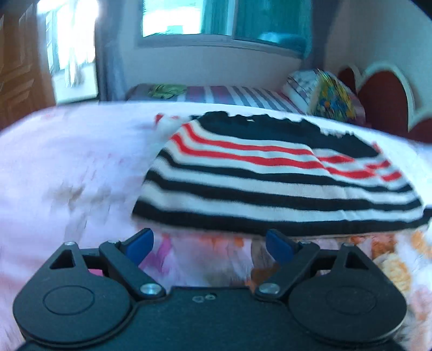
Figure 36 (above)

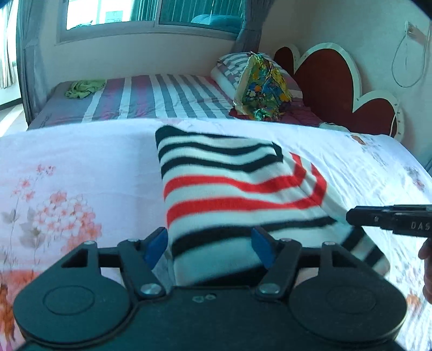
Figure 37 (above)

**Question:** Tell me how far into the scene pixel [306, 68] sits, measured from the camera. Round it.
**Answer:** 50 inches

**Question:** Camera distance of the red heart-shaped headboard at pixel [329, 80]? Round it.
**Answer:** 44 inches

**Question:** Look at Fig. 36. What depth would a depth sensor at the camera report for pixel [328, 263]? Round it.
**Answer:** 3 inches

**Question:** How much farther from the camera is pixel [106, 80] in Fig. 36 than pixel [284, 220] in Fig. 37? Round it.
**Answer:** 47 inches

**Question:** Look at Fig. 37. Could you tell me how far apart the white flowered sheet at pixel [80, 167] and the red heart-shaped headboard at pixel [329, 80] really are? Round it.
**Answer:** 60 inches

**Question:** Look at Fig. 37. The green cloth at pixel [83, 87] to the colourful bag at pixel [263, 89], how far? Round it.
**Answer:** 48 inches

